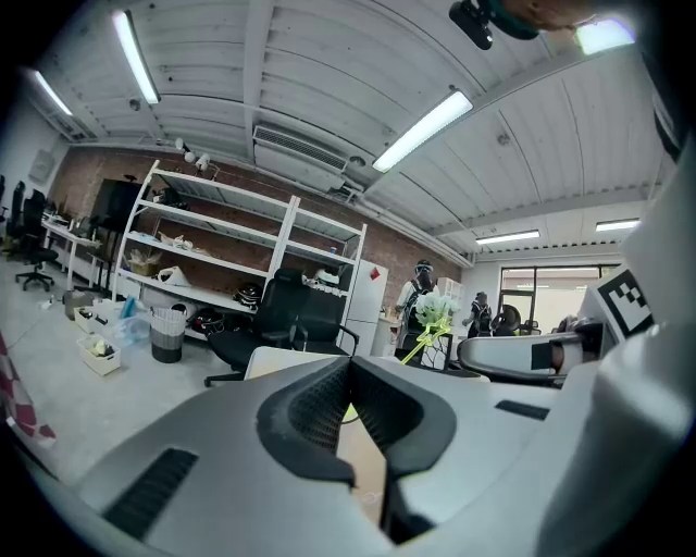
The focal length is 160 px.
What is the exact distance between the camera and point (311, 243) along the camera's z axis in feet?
8.241

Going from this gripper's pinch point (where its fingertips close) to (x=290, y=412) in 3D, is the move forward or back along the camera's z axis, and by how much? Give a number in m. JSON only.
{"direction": "back", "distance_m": 0.041}

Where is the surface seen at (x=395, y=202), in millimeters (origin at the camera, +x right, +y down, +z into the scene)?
(888, -1417, 2876)

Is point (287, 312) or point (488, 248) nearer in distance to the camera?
point (287, 312)

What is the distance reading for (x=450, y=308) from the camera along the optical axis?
0.577 m

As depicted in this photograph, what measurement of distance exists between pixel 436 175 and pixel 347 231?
149.7 centimetres

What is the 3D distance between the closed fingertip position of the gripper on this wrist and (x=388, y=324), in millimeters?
2628

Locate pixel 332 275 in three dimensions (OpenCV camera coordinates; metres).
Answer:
(-0.201, -0.028, 2.066)

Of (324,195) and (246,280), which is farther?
(324,195)

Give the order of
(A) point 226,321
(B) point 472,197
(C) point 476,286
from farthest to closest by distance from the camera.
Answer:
(C) point 476,286 > (B) point 472,197 > (A) point 226,321

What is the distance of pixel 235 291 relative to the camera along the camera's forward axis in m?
2.023

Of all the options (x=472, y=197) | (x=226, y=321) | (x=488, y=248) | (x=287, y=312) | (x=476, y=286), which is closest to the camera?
(x=287, y=312)

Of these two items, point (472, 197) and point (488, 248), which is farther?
point (488, 248)

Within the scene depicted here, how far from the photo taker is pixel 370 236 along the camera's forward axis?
299.6cm

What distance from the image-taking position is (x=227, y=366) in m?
1.330

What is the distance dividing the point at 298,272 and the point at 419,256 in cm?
300.6

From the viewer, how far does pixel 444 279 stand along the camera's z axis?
3524mm

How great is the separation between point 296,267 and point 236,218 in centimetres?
114.5

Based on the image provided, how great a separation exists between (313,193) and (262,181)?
84.0 centimetres

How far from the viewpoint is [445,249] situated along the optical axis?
3452 millimetres

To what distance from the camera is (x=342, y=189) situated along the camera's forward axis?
244.2 cm

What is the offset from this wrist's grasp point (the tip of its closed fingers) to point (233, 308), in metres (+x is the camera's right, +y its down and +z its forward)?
(-1.195, 0.262, 1.378)

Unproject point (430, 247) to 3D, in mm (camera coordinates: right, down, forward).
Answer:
(1922, -716, 3590)

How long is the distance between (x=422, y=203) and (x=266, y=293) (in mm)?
2845

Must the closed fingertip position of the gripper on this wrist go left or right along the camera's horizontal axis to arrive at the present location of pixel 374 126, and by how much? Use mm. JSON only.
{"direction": "right", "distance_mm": 292}

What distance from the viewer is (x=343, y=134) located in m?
1.644

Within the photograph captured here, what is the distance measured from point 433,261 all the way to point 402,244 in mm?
1070
